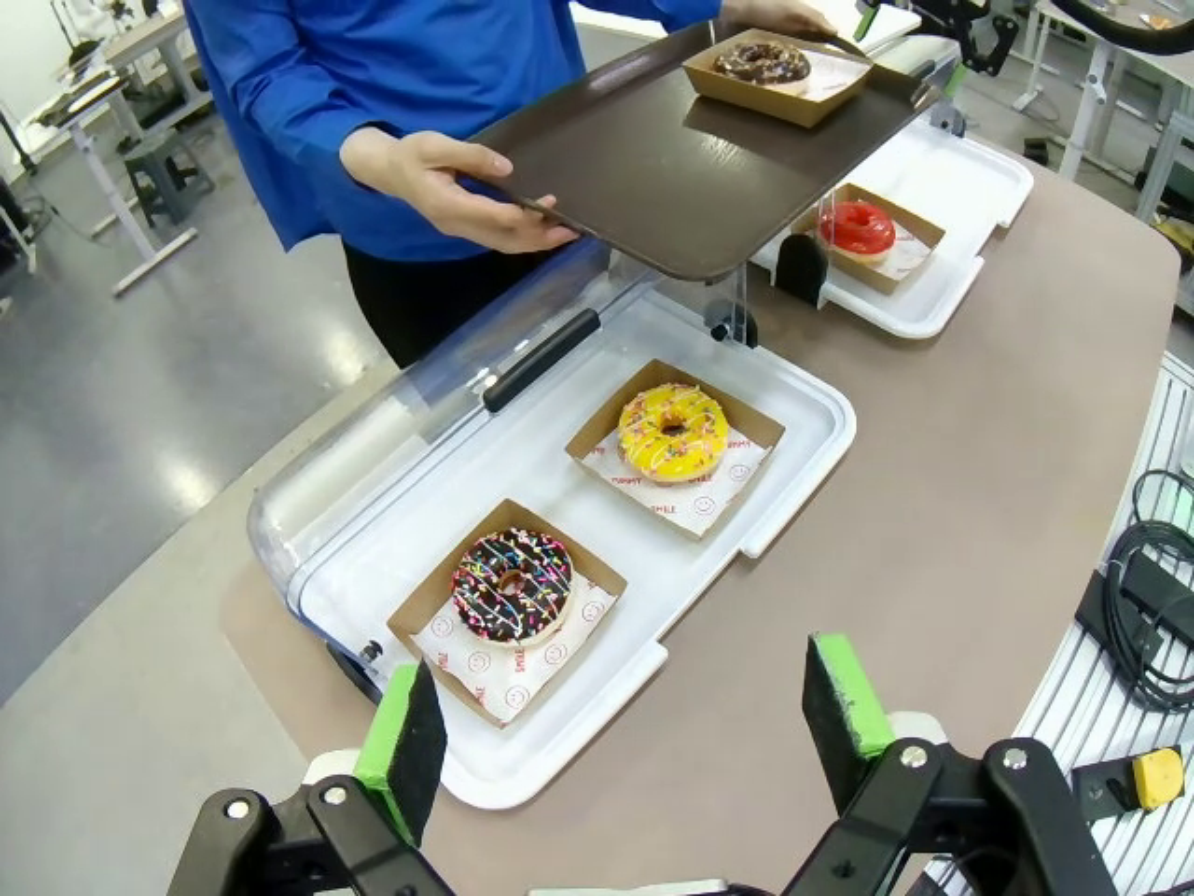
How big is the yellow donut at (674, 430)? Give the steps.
Physical span ≈ 9.3 cm
Opposite edges: (618, 434), (728, 434)
Span in pixels = 728 - 618 = 110 px
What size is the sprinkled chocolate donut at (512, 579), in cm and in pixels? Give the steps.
Physical span ≈ 9.0 cm
Opposite edges: (453, 578), (568, 594)
Span in pixels = sqrt((568 - 453)^2 + (594 - 578)^2) = 116 px
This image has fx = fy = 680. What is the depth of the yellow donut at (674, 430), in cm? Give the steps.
Distance from the camera = focal length * physical span / span in pixels = 680 * 9.3 / 110 = 57.5 cm
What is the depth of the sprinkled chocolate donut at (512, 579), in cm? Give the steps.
Distance from the camera = focal length * physical span / span in pixels = 680 * 9.0 / 116 = 52.8 cm
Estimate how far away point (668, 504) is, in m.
0.549
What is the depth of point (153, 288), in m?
2.451
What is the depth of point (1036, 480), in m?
0.534
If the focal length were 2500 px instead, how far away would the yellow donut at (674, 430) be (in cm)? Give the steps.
Distance from the camera = focal length * physical span / span in pixels = 2500 * 9.3 / 110 = 211.4 cm
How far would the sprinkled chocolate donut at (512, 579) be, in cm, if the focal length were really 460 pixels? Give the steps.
Distance from the camera = focal length * physical span / span in pixels = 460 * 9.0 / 116 = 35.7 cm
